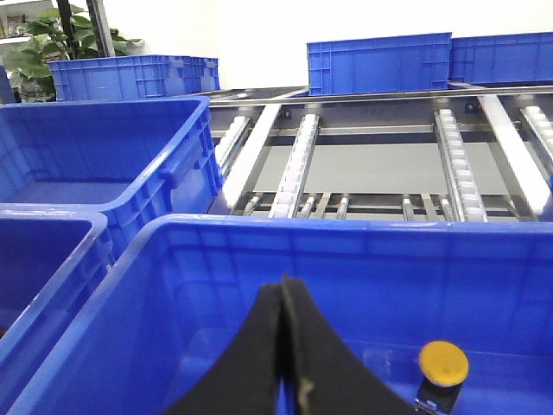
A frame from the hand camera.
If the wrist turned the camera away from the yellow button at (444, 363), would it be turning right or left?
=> left
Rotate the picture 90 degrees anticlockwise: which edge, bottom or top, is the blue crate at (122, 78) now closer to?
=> bottom
